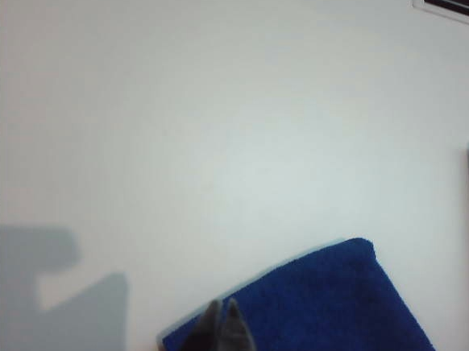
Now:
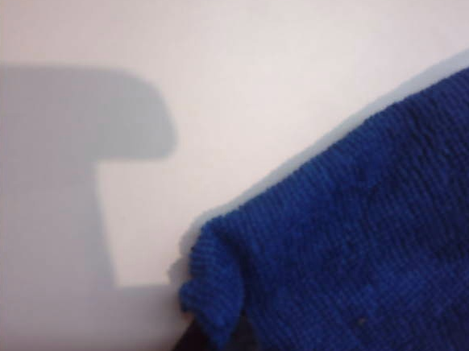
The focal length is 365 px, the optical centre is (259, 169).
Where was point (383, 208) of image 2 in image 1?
[276, 310]
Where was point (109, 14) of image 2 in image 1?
[172, 219]
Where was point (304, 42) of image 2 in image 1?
[250, 235]
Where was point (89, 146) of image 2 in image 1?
[155, 272]
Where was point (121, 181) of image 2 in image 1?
[165, 289]
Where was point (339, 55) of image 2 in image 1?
[265, 242]
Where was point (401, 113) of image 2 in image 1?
[286, 269]
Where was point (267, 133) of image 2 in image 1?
[230, 273]
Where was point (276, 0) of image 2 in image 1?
[240, 217]
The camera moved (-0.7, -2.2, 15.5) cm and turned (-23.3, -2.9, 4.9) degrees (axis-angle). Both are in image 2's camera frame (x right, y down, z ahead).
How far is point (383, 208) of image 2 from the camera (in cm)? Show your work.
Same point in image 1: (276, 310)
Lens distortion: small
Corrected for the turn = (276, 310) rotated by (23.3, 2.9, -4.9) degrees = (298, 153)
Disparity in x = 298 − 383 = -85 px
Pixels from centre = 298 − 259 = 39 px
Depth = (focal length × move right − pixels from centre × move ahead) ÷ disparity = (365 × (-0.7) − 39 × 15.5) ÷ (-85) = (-255.5 − 604.5) ÷ (-85) = -860 ÷ (-85) = 10.1 cm
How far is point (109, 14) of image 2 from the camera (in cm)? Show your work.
Same point in image 1: (172, 219)
Lens distortion: small
Corrected for the turn = (172, 219) rotated by (23.3, 2.9, -4.9) degrees = (188, 75)
Disparity in x = 188 − 109 = 79 px
Pixels from centre = 188 − 259 = -71 px
Depth = (focal length × move right − pixels from centre × move ahead) ÷ disparity = (365 × (-0.7) − (-71) × 15.5) ÷ 79 = (-255.5 − (-1100.5)) ÷ 79 = 845 ÷ 79 = 10.7 cm
